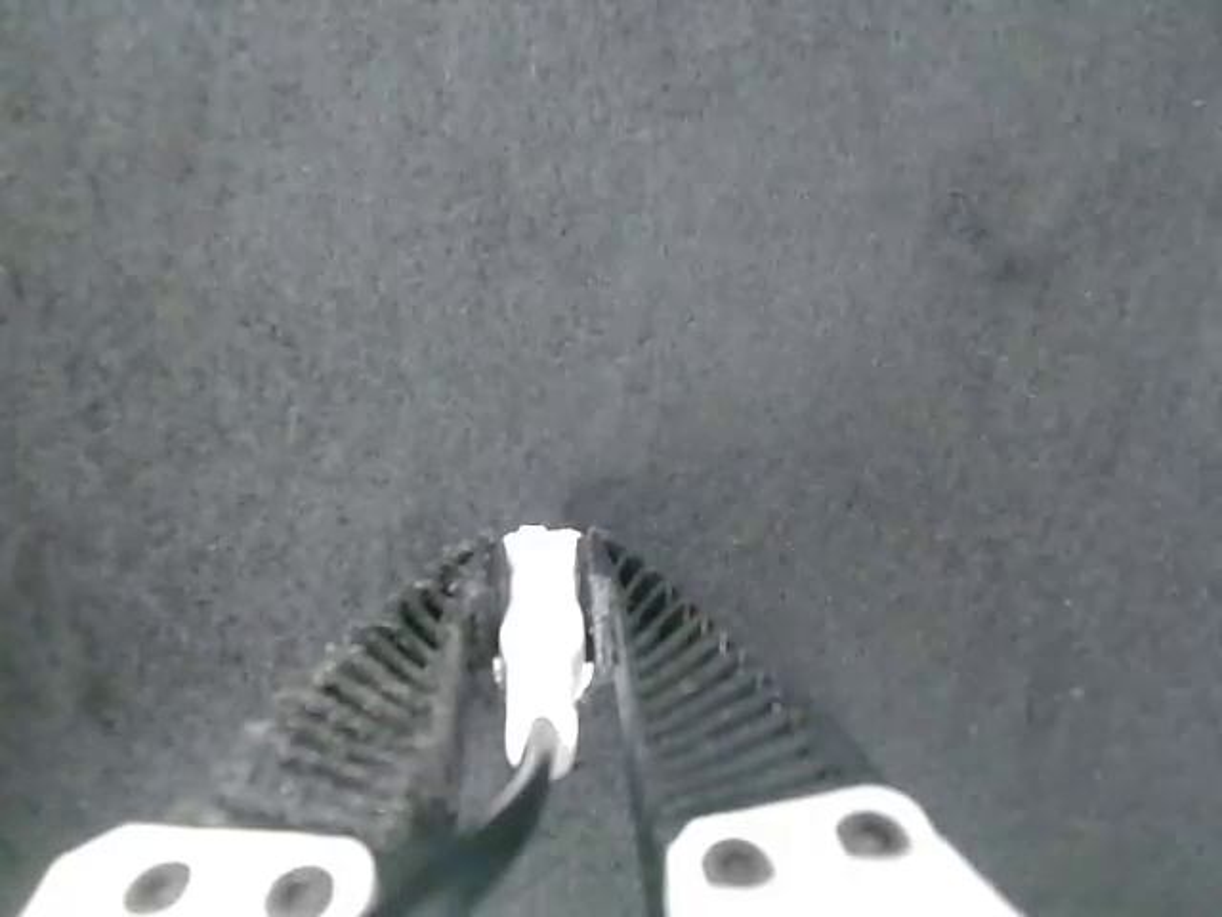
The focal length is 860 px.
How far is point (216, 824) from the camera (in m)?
0.08
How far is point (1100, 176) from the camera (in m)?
0.13
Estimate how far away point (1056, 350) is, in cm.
13.5
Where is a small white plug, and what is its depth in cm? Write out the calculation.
Location: (539, 642)
Opposite edges: (499, 652), (585, 652)
Size in the image = 585 - 499 = 86 px
Actual size: about 1.1 cm
Depth = focal length * actual size / size in the image = 860 * 1.1 / 86 = 11.0 cm
